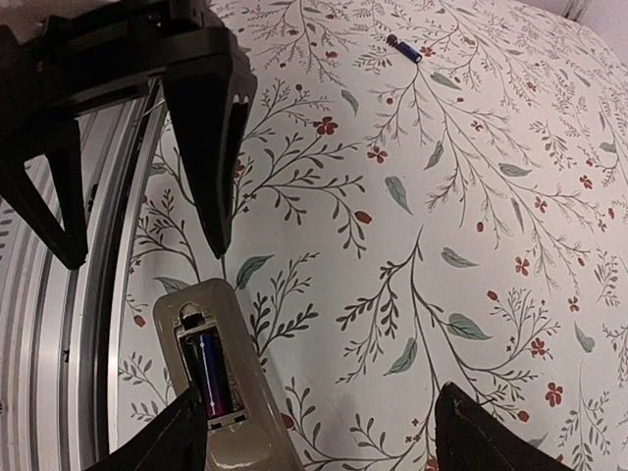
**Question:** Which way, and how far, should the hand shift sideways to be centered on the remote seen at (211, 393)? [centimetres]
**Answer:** 5.3 centimetres left, roughly.

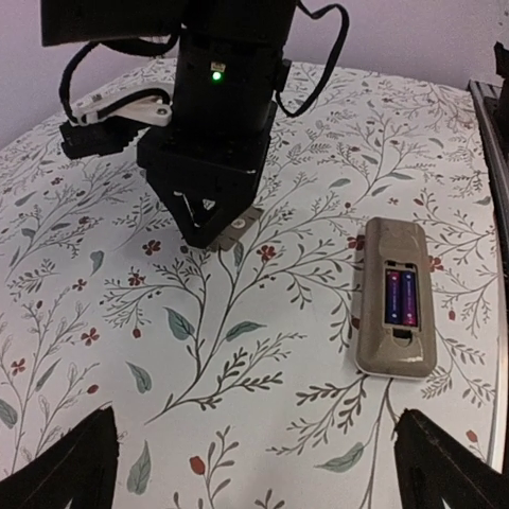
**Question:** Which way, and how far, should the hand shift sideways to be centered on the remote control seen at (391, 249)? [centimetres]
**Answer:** 9.5 centimetres right, roughly.

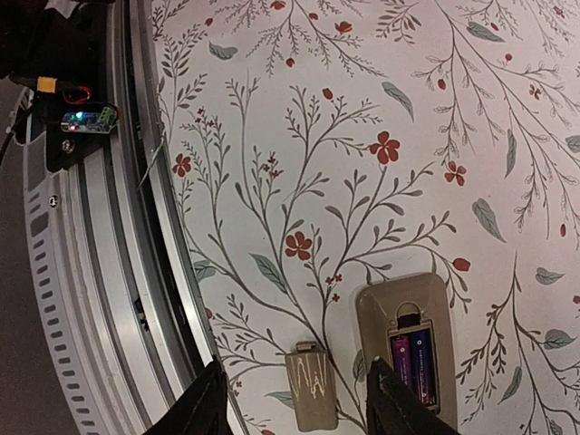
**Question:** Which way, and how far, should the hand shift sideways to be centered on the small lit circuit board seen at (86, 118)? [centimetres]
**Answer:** 15.8 centimetres left, roughly.

